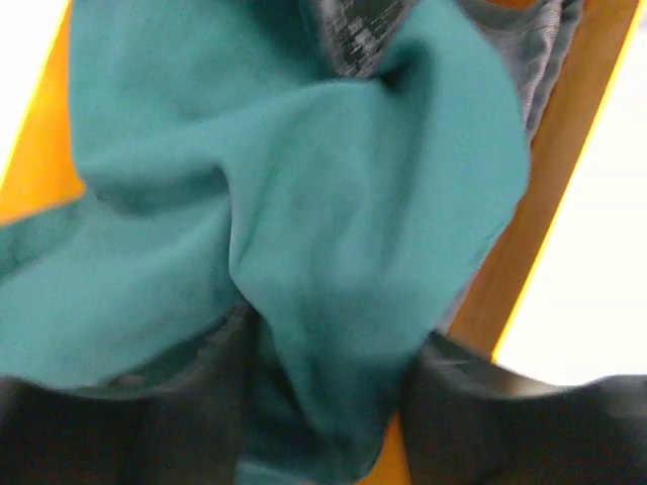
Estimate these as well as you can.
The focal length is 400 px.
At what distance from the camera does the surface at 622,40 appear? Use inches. Close to 5.2 inches.
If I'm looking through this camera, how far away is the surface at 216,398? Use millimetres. Approximately 83 millimetres.
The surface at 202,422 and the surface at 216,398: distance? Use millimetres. Around 10 millimetres.
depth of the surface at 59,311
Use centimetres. Close to 16.3 centimetres.
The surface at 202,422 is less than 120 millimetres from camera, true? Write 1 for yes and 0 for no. 1
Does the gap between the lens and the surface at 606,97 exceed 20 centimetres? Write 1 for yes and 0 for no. 0
